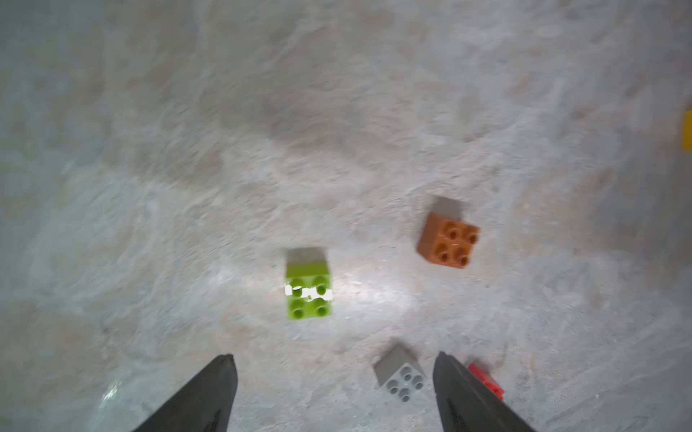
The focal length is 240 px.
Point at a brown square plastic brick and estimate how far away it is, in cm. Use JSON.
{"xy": [450, 237], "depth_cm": 16.7}
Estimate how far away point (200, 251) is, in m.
0.159
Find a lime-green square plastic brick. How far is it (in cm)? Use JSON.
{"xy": [308, 279], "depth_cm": 16.2}
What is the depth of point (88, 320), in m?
0.160
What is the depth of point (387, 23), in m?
0.138
